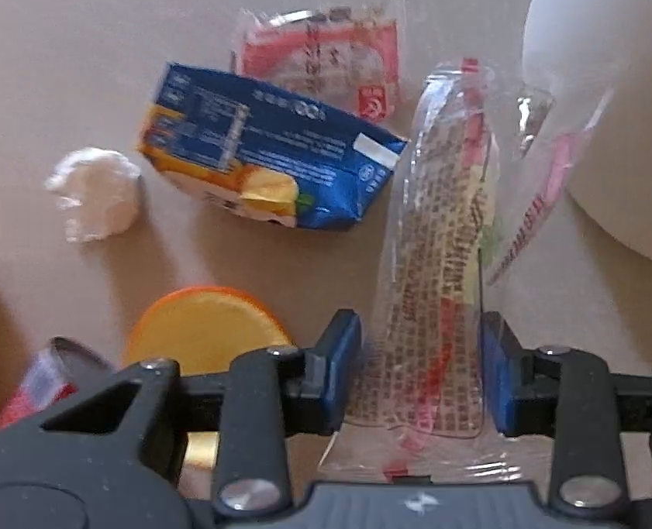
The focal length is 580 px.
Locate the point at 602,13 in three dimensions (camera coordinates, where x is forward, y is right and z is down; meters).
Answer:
(0.154, 0.087, -0.080)

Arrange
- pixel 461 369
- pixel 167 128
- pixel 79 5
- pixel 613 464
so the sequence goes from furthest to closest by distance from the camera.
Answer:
pixel 79 5, pixel 167 128, pixel 461 369, pixel 613 464

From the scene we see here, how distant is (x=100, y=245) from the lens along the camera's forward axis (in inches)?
10.91

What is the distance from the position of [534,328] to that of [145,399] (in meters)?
0.21

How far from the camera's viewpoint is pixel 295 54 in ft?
0.89

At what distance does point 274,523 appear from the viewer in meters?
0.06

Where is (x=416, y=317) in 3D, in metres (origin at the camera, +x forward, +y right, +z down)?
(0.134, 0.021, 0.013)

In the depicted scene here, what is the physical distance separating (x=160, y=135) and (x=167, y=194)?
0.158 feet

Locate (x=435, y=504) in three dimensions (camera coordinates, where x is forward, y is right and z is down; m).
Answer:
(0.062, 0.012, 0.029)

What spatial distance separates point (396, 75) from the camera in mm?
273

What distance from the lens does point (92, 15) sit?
29.7 centimetres

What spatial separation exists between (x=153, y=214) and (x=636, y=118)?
0.729ft

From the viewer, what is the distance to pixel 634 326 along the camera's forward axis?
9.98 inches

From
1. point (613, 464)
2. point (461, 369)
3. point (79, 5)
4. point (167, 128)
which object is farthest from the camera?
point (79, 5)

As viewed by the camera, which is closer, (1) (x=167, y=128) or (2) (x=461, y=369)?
(2) (x=461, y=369)

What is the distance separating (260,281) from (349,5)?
0.503 ft

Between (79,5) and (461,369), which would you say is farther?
(79,5)

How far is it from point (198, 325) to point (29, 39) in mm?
217

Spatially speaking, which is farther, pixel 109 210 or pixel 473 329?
pixel 109 210

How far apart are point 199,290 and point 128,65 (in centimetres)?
14.4

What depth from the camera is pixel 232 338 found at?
0.23 meters

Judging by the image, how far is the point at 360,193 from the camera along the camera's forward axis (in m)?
0.24

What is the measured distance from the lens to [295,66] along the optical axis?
0.892ft
